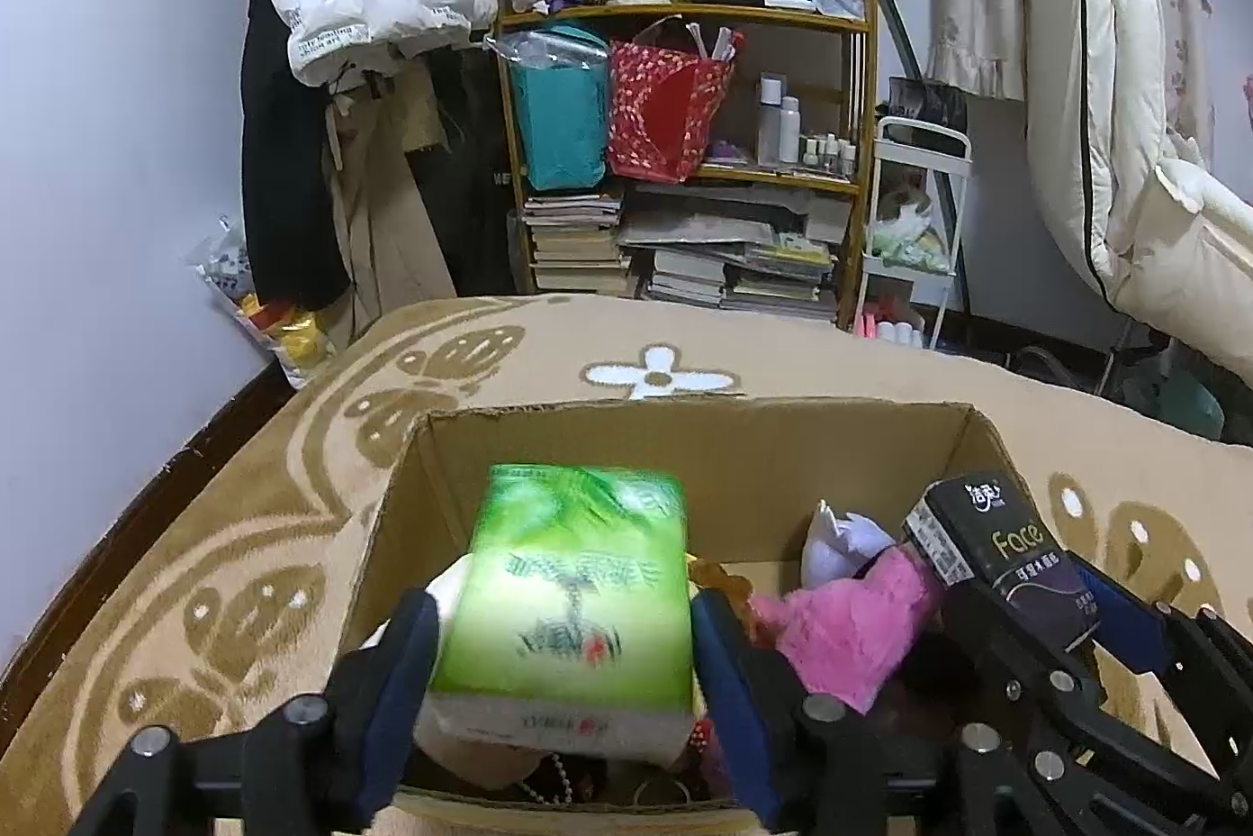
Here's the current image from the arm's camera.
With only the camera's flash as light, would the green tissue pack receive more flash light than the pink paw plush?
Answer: Yes.
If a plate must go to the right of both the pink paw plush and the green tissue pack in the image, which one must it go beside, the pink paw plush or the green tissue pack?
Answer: The pink paw plush.
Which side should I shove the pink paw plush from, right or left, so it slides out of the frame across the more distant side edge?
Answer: Right.
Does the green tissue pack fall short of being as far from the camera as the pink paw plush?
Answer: Yes.
